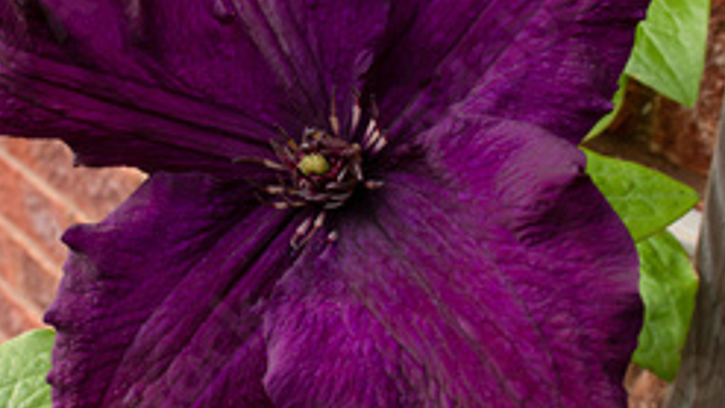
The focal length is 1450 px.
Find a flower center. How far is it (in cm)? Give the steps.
Pixel: (315, 171)
Opposite edges: (268, 186), (362, 165)
Size in the image = √((362 - 268)² + (186 - 165)²) = 96 px
True size ≈ 1.8 cm
Depth = focal length × true size / size in the image = 1450 × 1.8 / 96 = 27.2 cm
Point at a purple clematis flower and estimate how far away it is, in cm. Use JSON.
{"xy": [336, 157], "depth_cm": 26.5}
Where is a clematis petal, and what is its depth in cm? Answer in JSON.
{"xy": [465, 318], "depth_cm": 23.7}
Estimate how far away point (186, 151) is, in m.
0.263
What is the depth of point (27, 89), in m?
0.243
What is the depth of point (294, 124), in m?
0.270
